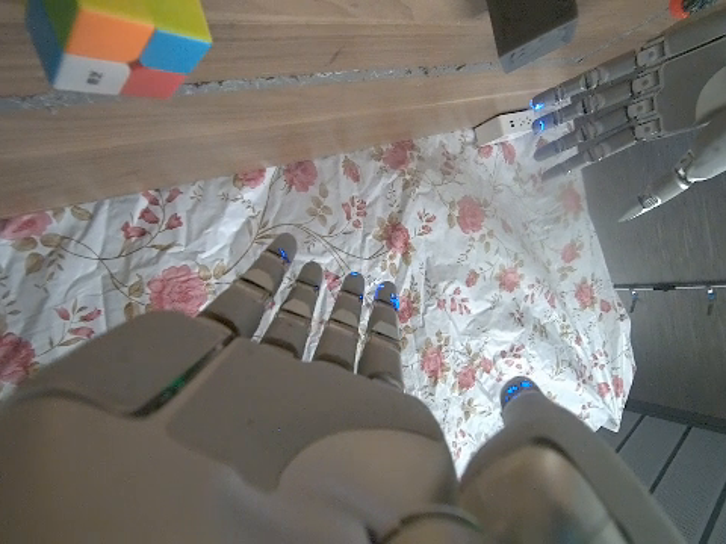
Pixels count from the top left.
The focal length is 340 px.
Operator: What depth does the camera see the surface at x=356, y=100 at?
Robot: 41.1 cm
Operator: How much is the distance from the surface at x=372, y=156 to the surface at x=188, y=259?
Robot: 37.3 cm
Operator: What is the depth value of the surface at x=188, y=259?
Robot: 49.6 cm
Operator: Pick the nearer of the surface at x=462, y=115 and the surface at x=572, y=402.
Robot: the surface at x=462, y=115
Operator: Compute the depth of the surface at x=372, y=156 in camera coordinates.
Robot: 66.1 cm
